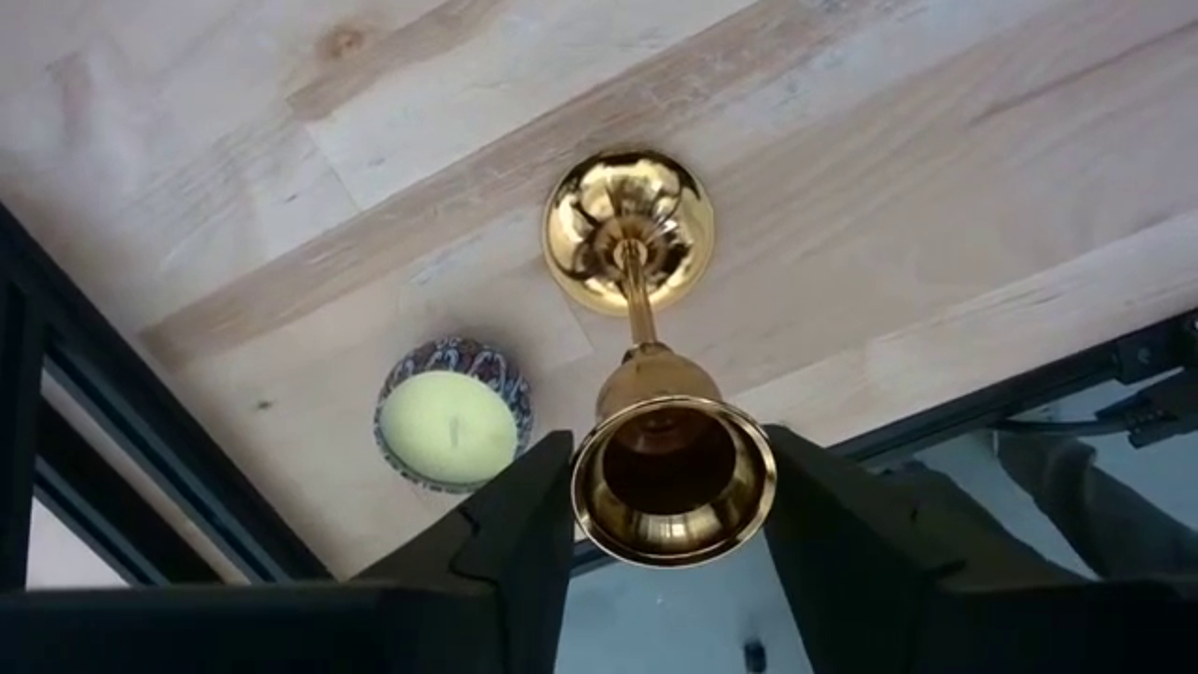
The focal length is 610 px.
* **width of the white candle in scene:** 2.1in
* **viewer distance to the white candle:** 9.3in
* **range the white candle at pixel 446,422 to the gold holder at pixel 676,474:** 6.1in
